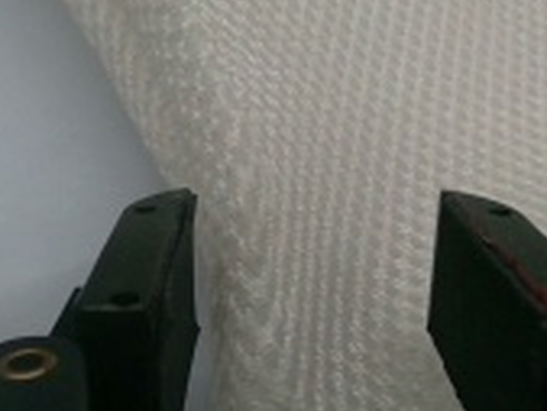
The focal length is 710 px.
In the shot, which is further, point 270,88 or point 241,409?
point 270,88

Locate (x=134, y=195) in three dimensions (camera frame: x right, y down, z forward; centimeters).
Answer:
(-2.8, -0.2, 14.0)

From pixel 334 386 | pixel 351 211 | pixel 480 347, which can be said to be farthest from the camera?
pixel 351 211

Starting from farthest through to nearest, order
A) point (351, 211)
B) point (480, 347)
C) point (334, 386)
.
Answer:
point (351, 211) > point (334, 386) > point (480, 347)

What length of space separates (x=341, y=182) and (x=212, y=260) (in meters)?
0.040

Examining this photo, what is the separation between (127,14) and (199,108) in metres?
0.024

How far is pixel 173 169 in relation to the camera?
0.133 meters

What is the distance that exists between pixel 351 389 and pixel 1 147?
89mm

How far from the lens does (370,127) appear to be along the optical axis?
0.161m

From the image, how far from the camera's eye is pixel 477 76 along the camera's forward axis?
17.2 cm

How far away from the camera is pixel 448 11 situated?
180 mm

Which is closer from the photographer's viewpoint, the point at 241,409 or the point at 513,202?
the point at 241,409

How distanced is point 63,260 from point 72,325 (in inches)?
2.41

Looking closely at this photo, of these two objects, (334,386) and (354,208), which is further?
(354,208)

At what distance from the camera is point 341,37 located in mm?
171

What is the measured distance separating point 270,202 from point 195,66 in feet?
0.098

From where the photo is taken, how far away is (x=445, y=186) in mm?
153

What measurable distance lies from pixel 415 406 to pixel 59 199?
8.0cm

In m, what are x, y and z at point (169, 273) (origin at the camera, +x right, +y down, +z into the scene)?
(-0.012, 0.008, 0.080)

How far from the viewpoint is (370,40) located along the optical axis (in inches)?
6.77

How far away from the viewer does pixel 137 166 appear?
14.6cm

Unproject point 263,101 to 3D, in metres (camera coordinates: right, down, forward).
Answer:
(-0.002, -0.023, 0.158)

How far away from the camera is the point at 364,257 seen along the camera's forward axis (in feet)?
0.450
